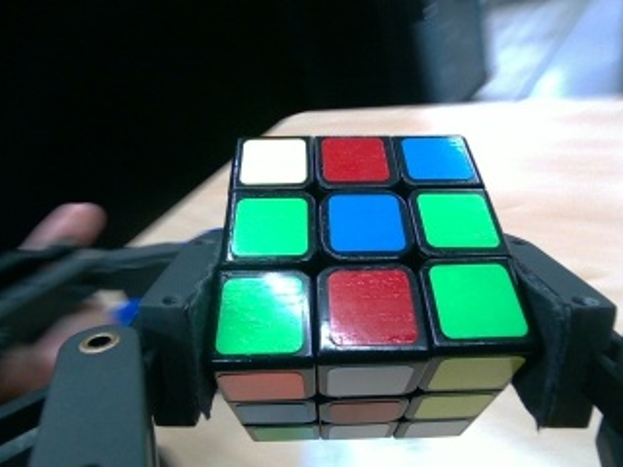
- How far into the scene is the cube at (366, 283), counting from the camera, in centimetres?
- 8 centimetres
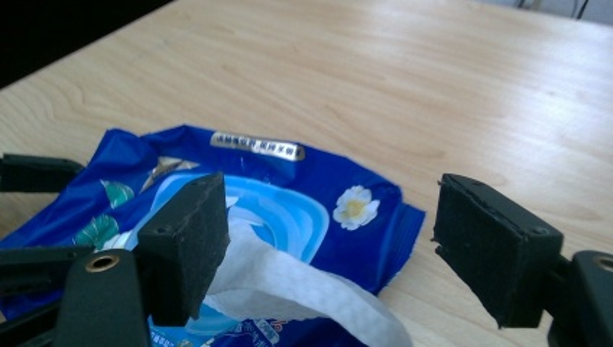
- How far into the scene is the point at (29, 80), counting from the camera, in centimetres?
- 31 centimetres
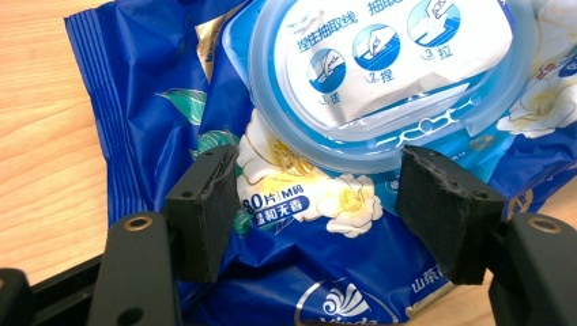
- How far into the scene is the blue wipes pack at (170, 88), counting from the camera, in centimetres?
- 10 centimetres
